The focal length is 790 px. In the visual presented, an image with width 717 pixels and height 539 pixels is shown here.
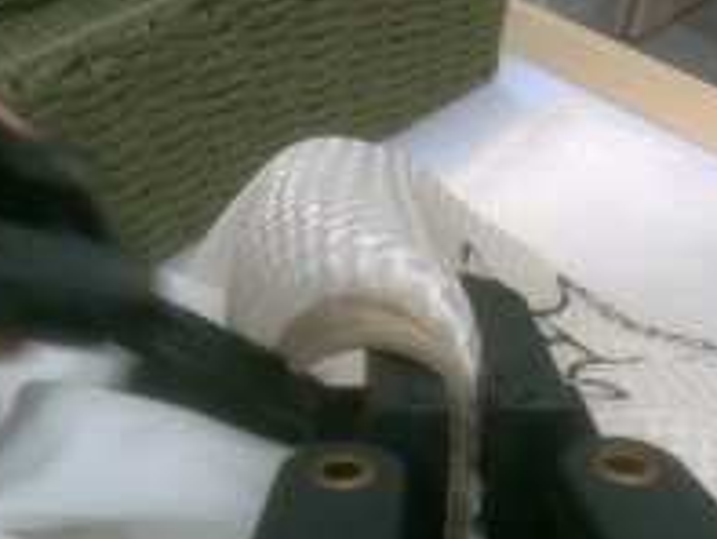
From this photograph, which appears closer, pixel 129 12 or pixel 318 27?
pixel 129 12

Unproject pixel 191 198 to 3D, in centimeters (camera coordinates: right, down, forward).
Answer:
(-7.6, -3.2, 36.3)

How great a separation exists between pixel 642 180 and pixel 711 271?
0.07 metres

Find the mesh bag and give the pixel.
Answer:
(380, 234)

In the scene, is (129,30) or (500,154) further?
(500,154)

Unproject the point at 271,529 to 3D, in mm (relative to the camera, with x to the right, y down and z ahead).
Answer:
(-7, 21, 63)

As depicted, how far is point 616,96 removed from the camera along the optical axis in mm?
501

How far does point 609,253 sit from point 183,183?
199 mm

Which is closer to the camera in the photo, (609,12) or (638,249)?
(638,249)

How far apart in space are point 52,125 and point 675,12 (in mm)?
2029

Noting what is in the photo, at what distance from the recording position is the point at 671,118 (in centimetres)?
48.8

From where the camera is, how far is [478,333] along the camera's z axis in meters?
0.09

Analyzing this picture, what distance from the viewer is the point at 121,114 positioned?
312mm

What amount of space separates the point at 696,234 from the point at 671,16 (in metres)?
1.83

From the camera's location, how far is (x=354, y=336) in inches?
3.88

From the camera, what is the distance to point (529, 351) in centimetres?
9.0

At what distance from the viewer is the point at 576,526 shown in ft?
0.22

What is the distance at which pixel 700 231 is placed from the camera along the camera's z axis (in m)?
0.38
